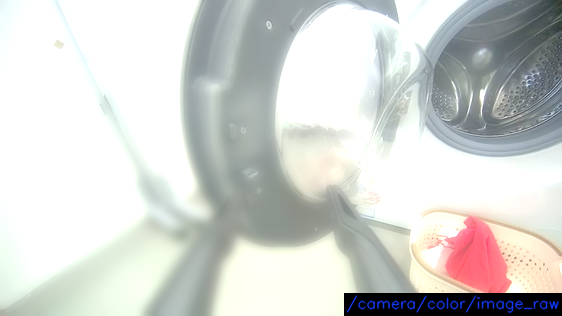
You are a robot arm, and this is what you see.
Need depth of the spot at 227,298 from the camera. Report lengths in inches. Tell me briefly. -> I'd estimate 20.6 inches.
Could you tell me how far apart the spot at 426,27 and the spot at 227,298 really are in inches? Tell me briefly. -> ~28.5 inches
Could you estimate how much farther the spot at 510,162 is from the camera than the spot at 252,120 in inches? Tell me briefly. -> Just about 8.8 inches.
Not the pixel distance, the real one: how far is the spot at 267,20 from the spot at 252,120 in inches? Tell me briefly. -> About 3.3 inches apart.
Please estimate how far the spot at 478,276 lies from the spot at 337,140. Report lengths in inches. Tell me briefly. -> I'd say 16.3 inches.
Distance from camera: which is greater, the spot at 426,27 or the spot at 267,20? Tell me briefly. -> That would be the spot at 426,27.
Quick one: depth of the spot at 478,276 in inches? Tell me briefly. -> Roughly 15.2 inches from the viewpoint.
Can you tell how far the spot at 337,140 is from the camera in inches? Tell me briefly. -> Depth: 9.5 inches.
